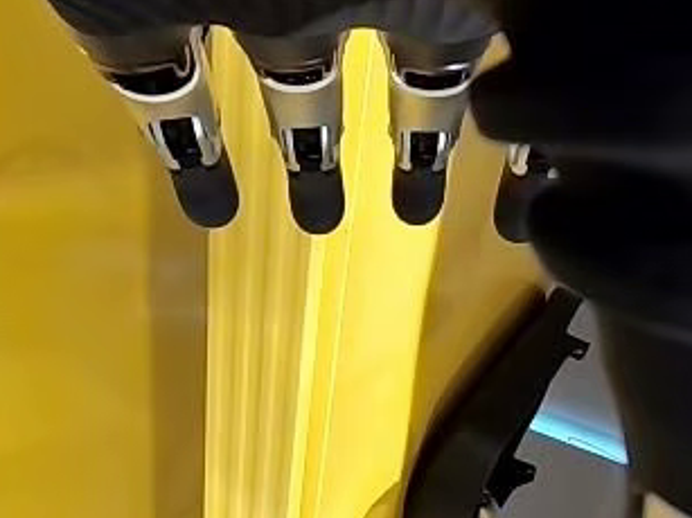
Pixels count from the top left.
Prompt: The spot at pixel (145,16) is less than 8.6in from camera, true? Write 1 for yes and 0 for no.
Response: 1

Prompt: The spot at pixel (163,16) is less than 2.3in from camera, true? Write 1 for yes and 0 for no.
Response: 0

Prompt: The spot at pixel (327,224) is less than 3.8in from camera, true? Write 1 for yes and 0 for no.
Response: 0

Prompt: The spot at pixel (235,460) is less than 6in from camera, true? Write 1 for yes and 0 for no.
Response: 0

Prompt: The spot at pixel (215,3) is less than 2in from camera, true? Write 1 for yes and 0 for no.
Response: 0

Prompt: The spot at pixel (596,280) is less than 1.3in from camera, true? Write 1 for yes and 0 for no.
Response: 0

